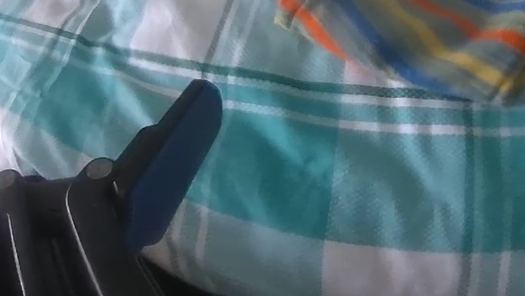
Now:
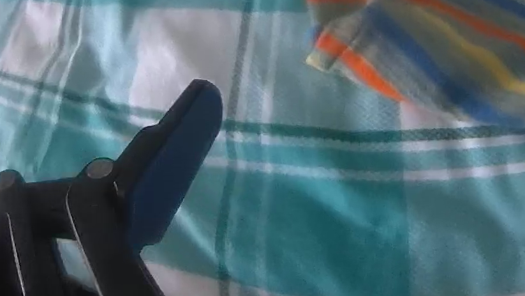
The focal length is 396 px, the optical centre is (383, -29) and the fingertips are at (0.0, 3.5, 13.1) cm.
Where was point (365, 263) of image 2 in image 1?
[293, 196]
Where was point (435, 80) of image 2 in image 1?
[371, 40]
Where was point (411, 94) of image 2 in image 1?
[351, 53]
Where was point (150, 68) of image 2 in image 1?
[152, 21]
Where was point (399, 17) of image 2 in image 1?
out of view
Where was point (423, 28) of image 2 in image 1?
out of view
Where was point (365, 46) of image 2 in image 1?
[314, 6]
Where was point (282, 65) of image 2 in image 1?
[257, 25]
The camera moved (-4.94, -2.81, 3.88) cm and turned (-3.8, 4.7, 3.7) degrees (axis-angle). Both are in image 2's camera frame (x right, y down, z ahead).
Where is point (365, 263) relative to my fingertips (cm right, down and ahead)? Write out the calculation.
Same point in image 1: (293, 196)
Lens distortion: too large to triangulate
Estimated depth ≈ 15.5 cm
Right of the camera ≈ -0.9 cm
Down from the camera ≈ 14.2 cm
Offset = (right, down, depth) - fingertips = (-0.9, 14.2, 15.5) - (0.0, 3.5, 13.1) = (-0.9, 10.7, 2.4) cm
Would closing now pinch that exact spot? no
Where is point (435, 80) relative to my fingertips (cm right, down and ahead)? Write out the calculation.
Same point in image 1: (371, 40)
Lens distortion: small
Without the rotation = (371, 40) rotated by (3.8, -4.7, -3.7) degrees = (342, 15)
Parallax in x = 342 - 435 = -93 px
Pixels from centre = 342 - 383 = -41 px
Depth = (focal length × move right - pixels from centre × move ahead) / parallax = (396 × (-4.94) - (-41) × 3.88) / (-93) = (-1956.24 - (-159.08)) / (-93) = -1797.16 / (-93) = 19.3 cm
Right of the camera ≈ 2.6 cm
Down from the camera ≈ 5.5 cm
Offset = (right, down, depth) - fingertips = (2.6, 5.5, 19.3) - (0.0, 3.5, 13.1) = (2.6, 2.0, 6.2) cm
Would closing now pinch that exact spot? no
